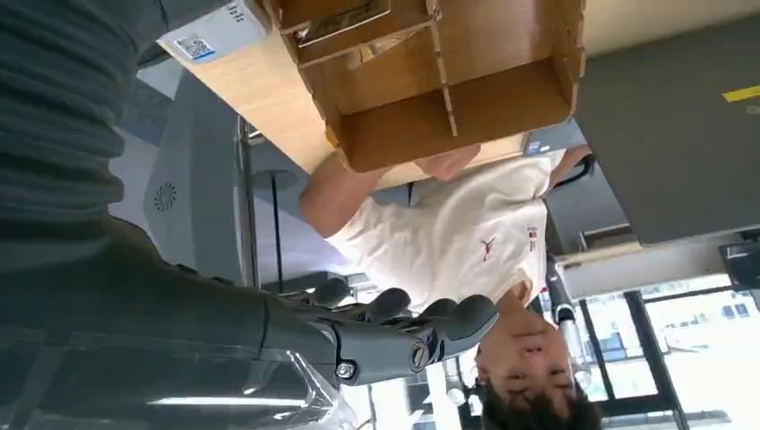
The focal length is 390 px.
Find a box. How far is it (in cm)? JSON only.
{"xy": [470, 84], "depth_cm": 34.5}
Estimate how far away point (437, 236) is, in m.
0.830
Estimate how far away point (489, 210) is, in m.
0.855
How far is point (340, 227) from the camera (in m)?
0.711
